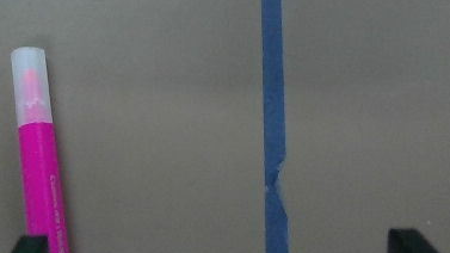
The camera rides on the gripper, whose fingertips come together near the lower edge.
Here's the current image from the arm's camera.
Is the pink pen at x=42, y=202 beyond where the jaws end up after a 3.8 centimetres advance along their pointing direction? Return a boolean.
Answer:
True
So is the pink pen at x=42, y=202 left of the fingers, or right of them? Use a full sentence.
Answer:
To line up with the pink pen at x=42, y=202, the gripper must shift left.
